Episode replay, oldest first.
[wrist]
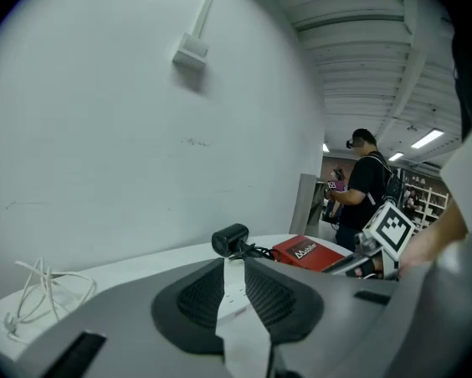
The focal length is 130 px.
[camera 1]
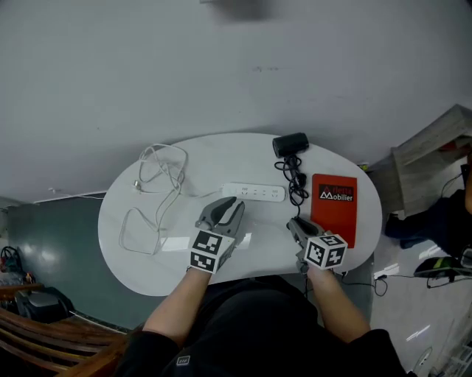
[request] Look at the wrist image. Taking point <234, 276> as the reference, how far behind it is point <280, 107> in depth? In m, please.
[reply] 0.368 m
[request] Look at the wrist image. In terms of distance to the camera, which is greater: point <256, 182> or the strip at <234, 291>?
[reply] point <256, 182>
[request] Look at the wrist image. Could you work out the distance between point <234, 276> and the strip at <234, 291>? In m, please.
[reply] 0.075 m
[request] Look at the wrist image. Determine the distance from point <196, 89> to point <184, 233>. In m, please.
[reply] 0.431 m
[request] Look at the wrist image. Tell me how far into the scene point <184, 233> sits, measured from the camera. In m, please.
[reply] 0.360 m
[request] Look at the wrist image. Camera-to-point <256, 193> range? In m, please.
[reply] 0.601 m
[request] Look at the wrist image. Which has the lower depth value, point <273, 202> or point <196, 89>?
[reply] point <196, 89>
